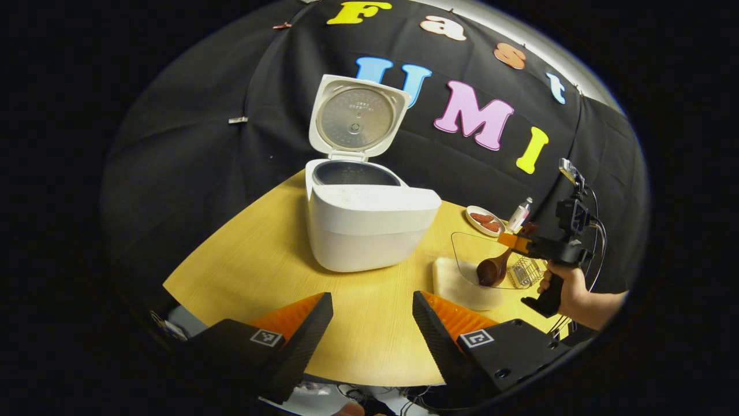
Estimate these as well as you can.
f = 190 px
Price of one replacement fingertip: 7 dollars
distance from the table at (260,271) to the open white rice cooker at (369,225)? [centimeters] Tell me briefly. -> My estimate is 24cm.
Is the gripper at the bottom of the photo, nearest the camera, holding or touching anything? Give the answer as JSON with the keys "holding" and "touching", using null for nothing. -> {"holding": null, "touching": null}
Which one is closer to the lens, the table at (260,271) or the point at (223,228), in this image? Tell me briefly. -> The table at (260,271), by the look of it.
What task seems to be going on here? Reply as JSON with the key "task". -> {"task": "using hand-held grippers to handle kitchen items around a rice cooker"}
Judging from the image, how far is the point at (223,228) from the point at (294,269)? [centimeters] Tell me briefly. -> Estimated: 23cm.
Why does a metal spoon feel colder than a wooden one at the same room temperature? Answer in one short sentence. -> Metal conducts heat away from your hand faster than wood does.
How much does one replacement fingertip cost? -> 7 dollars
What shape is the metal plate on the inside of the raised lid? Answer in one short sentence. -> The metal plate is round.
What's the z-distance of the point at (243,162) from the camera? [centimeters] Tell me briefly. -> Estimated at 75cm.
